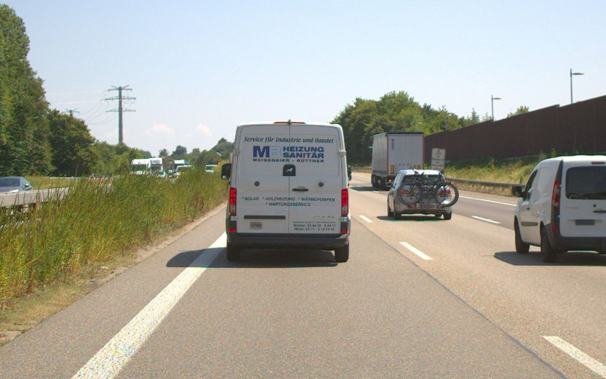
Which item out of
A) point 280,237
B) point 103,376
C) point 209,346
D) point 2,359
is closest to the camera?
point 103,376

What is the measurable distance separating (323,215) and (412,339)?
8976mm

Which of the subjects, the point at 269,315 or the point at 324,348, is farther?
the point at 269,315

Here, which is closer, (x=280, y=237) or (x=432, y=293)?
(x=432, y=293)

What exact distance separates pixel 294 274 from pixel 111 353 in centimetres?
917

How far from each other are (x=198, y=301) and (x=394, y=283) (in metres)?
3.60

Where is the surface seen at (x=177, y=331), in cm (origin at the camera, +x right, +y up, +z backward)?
(-117, -131, -1375)

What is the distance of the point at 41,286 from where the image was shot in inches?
686

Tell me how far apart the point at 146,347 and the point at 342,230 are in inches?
394

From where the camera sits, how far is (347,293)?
17.9 metres

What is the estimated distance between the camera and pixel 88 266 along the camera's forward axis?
21073 millimetres

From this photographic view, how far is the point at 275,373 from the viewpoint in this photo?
11.0 metres

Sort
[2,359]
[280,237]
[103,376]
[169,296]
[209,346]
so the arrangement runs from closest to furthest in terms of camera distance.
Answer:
[103,376] → [2,359] → [209,346] → [169,296] → [280,237]

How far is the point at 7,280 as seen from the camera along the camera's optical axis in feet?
47.5

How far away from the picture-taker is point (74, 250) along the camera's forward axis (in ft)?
63.9

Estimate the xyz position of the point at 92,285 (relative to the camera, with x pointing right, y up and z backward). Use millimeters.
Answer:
(-2740, -1247, -19246)

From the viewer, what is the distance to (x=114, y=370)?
1116 cm

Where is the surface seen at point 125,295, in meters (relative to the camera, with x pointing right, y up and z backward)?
(-2.11, -1.25, -17.49)

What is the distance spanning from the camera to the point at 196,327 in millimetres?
14232

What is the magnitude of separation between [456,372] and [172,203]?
23.7 m

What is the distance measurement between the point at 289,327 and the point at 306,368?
9.43ft

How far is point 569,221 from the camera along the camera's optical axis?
2356cm

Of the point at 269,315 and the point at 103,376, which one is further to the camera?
the point at 269,315
